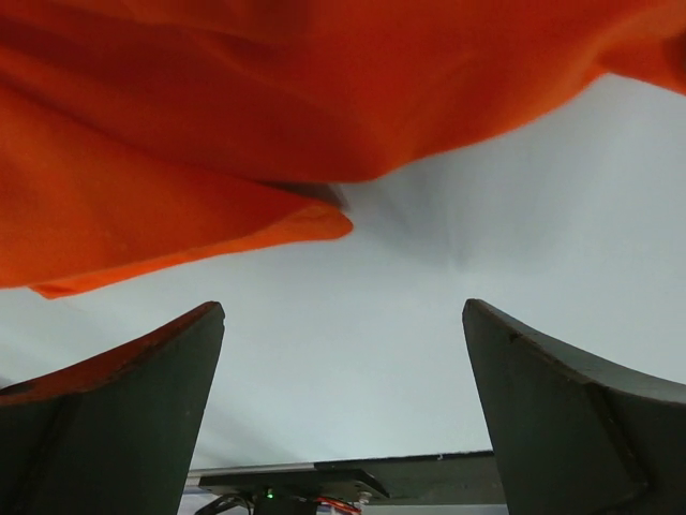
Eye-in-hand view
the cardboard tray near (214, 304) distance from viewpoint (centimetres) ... Not in frame.
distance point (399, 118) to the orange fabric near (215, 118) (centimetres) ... 5.4
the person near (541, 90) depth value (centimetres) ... No person in view.
